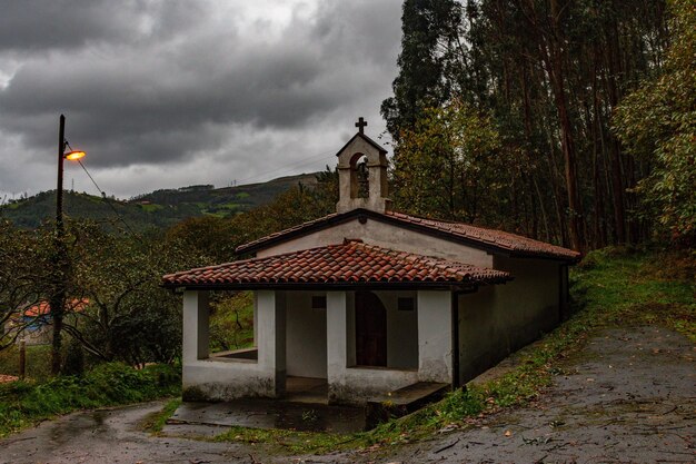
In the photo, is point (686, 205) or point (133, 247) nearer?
point (686, 205)

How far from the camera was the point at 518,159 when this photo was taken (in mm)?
30328

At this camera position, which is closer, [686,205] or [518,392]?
[518,392]

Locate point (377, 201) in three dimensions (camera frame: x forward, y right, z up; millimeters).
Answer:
(13398, 665, 677)

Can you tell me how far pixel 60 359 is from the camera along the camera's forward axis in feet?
47.6

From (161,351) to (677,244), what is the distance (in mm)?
20447

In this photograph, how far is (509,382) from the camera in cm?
923

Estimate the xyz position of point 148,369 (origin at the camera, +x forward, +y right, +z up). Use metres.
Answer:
(15.82, -5.32, -3.67)

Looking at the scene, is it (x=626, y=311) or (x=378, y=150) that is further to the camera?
(x=626, y=311)

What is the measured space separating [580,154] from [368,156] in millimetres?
27490

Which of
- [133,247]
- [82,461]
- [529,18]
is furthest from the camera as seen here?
[529,18]

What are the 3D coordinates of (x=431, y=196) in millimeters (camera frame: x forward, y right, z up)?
(28000, 3957, 1677)

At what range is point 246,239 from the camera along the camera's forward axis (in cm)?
4334

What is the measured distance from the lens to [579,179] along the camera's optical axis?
36188 millimetres

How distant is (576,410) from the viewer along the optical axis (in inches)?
290

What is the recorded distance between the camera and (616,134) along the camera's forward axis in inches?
805

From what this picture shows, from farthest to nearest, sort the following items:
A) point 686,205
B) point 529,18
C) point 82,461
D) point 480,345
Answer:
point 529,18, point 686,205, point 480,345, point 82,461

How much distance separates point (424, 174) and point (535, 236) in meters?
10.7

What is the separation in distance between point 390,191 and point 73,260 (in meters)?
20.2

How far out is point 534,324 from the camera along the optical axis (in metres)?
16.1

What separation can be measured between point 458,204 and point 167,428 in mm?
21329

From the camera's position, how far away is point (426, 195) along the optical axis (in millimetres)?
27922

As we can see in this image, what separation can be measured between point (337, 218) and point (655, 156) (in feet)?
43.9
